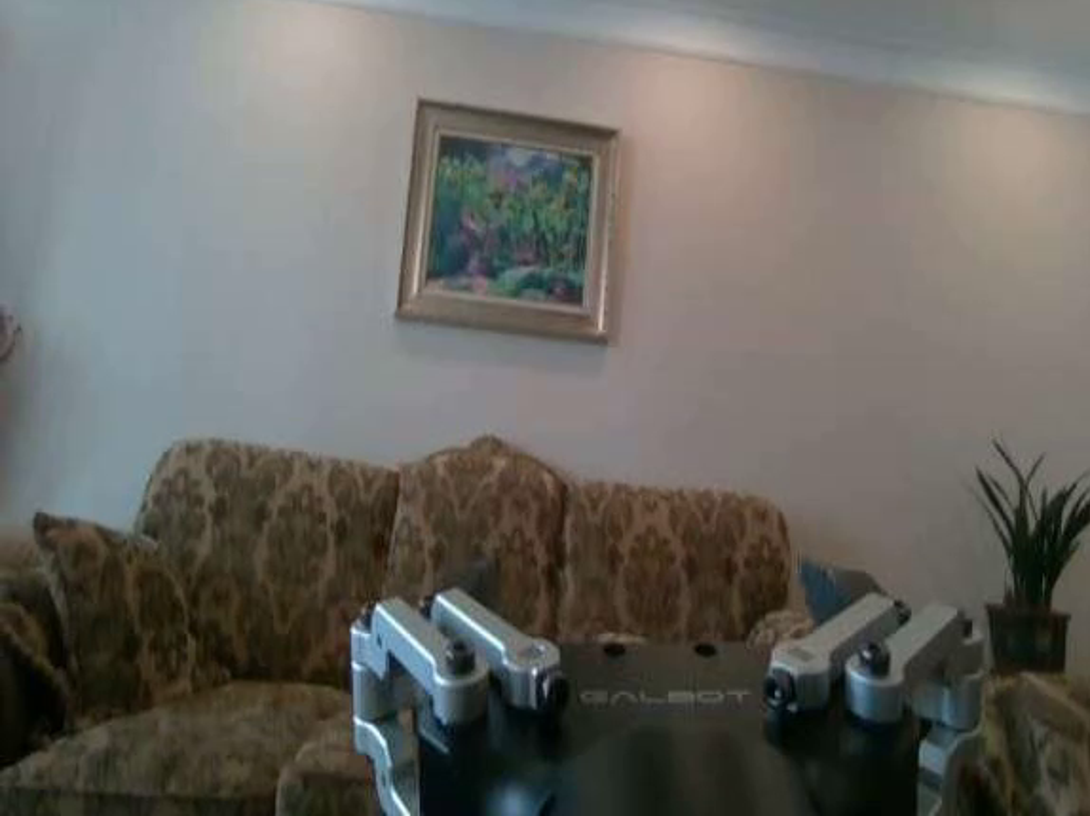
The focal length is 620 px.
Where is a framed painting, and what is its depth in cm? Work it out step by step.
Location: (506, 221)
Endpoints: (406, 209), (620, 233)
Apparent span = sqrt((620 - 406)^2 + (233 - 209)^2) = 215 px
Actual span ≈ 81.5 cm
Distance from the camera = focal length * actual span / apparent span = 620 * 81.5 / 215 = 235.0 cm
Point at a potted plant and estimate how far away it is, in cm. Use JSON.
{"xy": [1039, 553], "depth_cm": 213.4}
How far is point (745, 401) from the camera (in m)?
2.370
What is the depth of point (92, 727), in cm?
132.5
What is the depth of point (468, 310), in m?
2.329
